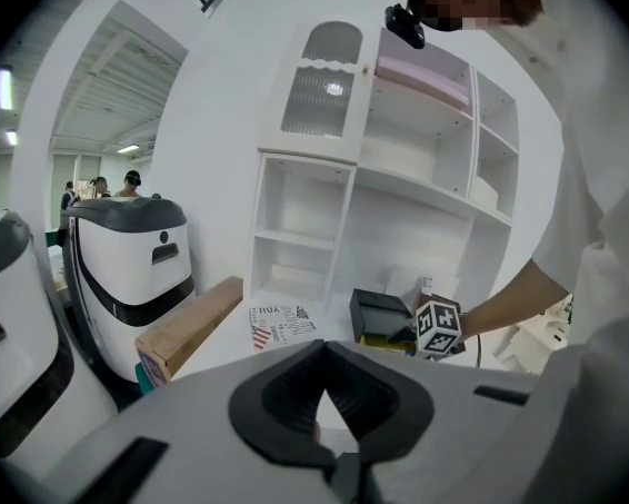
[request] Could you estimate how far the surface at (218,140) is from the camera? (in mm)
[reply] 770 mm
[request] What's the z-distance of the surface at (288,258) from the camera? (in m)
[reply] 0.787 m
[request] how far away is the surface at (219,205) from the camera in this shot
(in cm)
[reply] 84.3 cm
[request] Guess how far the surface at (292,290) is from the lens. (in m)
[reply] 0.690 m
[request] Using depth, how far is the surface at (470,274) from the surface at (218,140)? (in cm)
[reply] 148.9 cm
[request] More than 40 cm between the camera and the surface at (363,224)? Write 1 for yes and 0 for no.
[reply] 1
